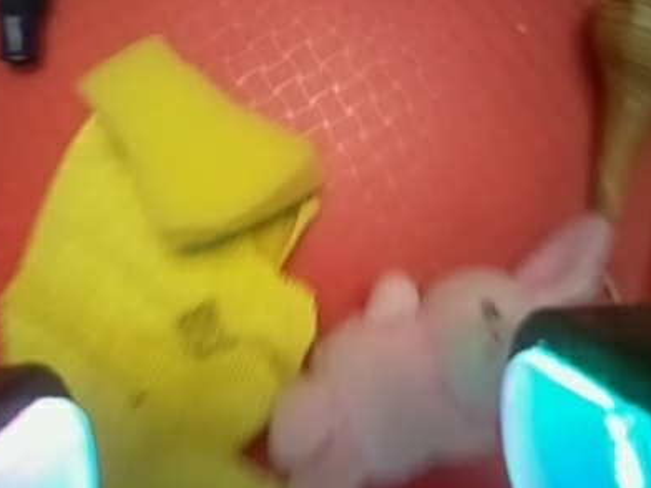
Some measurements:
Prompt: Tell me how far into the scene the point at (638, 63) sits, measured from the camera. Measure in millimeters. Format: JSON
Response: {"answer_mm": 151}

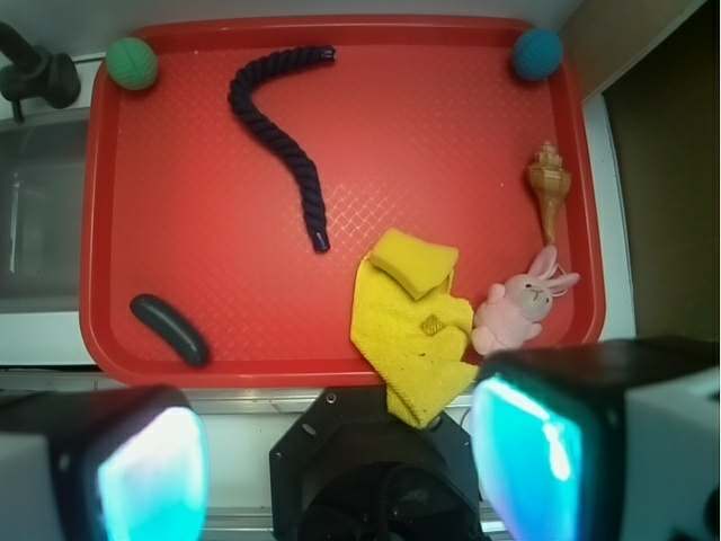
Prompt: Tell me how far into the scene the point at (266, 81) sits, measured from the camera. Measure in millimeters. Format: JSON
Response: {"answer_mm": 307}

